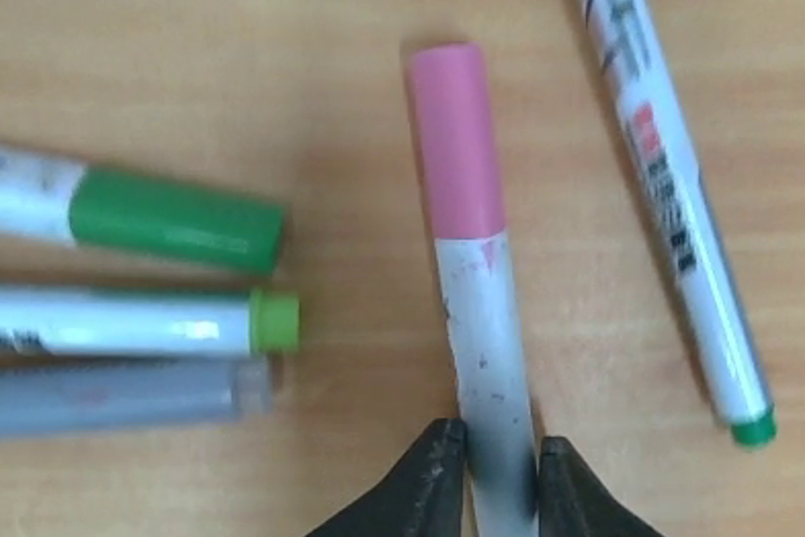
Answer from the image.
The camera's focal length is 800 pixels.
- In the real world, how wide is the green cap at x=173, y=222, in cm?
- Approx. 1.2 cm.
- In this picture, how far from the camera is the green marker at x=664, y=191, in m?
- Approx. 0.137 m.
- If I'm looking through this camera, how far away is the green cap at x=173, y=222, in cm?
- Approx. 12.3 cm.
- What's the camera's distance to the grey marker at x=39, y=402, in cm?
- Approx. 12.7 cm.
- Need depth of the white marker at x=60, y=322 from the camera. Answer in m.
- Approx. 0.123 m.
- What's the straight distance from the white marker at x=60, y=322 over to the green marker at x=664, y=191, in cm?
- Approx. 10.0 cm.
